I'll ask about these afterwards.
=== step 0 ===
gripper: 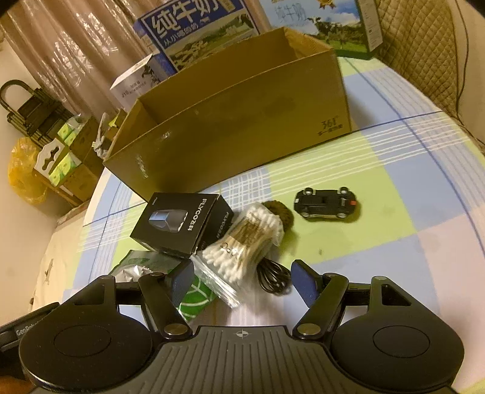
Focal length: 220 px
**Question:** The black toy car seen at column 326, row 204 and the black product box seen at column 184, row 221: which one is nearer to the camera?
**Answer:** That's the black toy car.

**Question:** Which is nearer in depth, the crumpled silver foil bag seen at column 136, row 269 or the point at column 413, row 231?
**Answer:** The nearer one is the point at column 413, row 231.

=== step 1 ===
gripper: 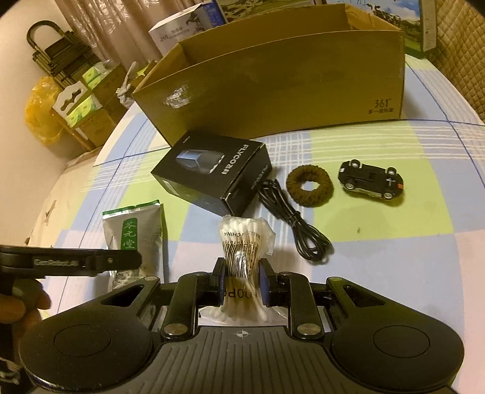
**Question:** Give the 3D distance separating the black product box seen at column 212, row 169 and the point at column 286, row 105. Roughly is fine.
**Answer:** Around 12cm.

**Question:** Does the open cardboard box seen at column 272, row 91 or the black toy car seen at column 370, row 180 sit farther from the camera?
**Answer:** That's the open cardboard box.

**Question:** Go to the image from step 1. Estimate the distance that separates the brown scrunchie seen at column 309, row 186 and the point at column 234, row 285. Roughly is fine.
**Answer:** Looks like 15cm.

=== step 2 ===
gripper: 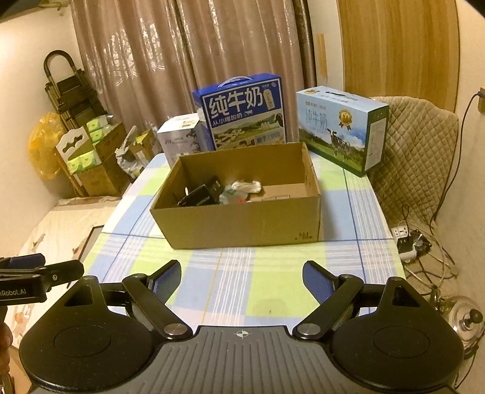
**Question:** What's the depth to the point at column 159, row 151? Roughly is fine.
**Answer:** 137cm, roughly.

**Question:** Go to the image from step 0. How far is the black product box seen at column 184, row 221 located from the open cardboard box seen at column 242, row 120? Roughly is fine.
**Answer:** Around 14cm, point to point.

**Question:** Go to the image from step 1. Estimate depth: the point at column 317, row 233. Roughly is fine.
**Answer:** Around 19cm.

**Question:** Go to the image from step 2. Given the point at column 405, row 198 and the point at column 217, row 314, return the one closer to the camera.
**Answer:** Pretty sure it's the point at column 217, row 314.

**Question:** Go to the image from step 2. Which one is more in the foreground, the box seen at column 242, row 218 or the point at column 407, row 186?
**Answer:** The box seen at column 242, row 218 is nearer the lens.

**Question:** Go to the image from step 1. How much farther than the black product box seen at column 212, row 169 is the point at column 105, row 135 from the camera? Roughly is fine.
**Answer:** The point at column 105, row 135 is farther by 89cm.

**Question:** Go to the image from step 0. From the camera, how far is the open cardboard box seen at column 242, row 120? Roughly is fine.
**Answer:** Maybe 25cm.

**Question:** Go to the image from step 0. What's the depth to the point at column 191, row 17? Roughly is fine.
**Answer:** Its depth is about 32cm.

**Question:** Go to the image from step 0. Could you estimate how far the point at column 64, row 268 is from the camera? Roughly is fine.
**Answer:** The point at column 64, row 268 sits about 96cm away.

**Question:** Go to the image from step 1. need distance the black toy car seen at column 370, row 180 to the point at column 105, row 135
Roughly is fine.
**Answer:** ~138cm

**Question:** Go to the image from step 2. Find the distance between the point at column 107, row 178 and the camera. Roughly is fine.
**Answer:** 122cm.

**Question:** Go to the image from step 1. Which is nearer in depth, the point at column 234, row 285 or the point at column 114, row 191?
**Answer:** The point at column 234, row 285, by the look of it.

